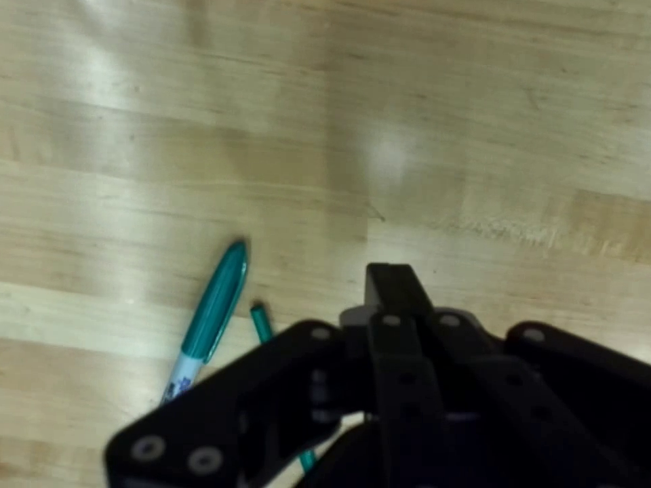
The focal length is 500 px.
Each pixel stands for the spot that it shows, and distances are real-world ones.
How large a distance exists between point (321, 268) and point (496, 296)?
7.6cm

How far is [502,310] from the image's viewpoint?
21.8 centimetres

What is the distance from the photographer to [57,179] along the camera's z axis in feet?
0.624

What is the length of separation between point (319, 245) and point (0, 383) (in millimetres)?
157

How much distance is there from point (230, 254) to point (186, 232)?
0.83 inches

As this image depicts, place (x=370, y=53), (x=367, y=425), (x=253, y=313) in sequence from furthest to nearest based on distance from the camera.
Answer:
(x=253, y=313) > (x=370, y=53) > (x=367, y=425)

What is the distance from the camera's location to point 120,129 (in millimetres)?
185

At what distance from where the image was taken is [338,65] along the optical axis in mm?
183

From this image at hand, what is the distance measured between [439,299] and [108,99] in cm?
15.5

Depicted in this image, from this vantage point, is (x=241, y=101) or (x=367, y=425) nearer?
(x=367, y=425)

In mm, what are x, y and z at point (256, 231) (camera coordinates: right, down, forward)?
(-28, -5, 201)

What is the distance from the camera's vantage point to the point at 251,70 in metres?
0.182

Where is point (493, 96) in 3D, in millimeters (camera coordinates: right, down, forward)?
(63, -55, 190)

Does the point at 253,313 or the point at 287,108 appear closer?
the point at 287,108

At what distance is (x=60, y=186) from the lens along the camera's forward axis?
19.1cm

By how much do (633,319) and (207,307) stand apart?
0.183 meters

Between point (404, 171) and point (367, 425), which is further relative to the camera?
point (404, 171)

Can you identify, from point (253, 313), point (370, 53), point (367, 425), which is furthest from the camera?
point (253, 313)

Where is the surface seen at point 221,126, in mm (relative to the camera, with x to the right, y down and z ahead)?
(-40, -45, 187)

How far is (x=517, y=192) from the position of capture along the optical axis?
0.202 metres

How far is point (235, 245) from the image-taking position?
198 mm

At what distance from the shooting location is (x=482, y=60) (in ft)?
0.609

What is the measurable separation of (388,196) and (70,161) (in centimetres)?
12.5
